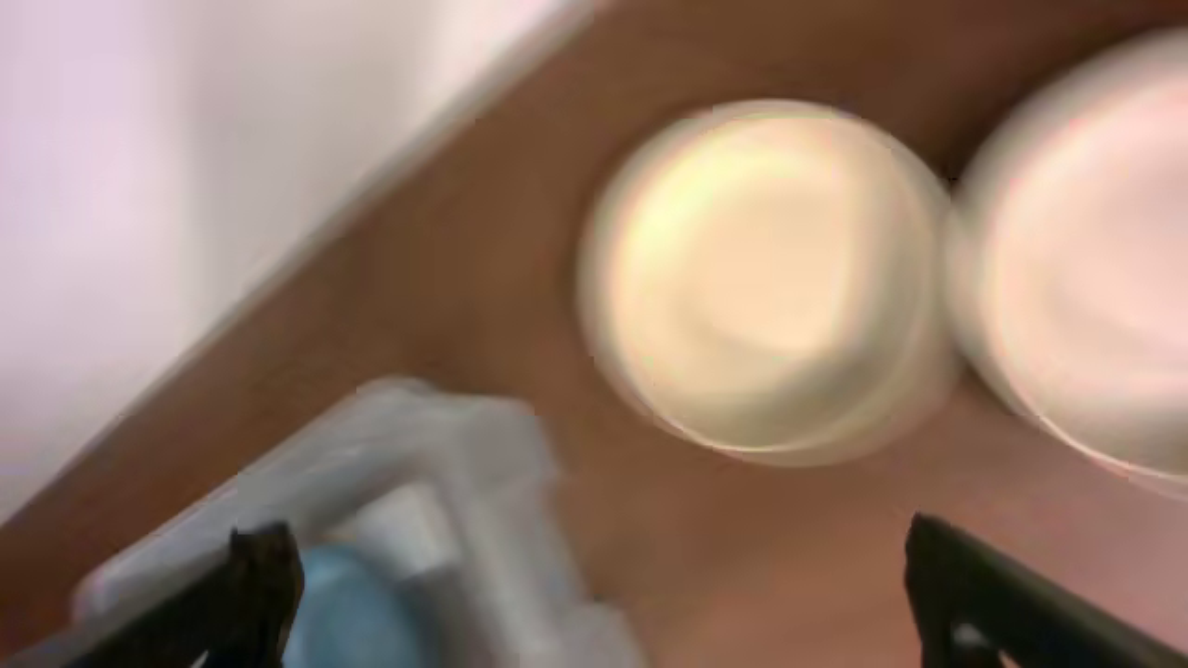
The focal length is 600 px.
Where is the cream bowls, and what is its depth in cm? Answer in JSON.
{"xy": [771, 279], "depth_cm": 39.5}
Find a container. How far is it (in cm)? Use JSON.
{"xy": [427, 485], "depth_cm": 51.2}
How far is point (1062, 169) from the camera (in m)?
0.327
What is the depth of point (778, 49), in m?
0.402
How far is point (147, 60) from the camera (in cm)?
34.7
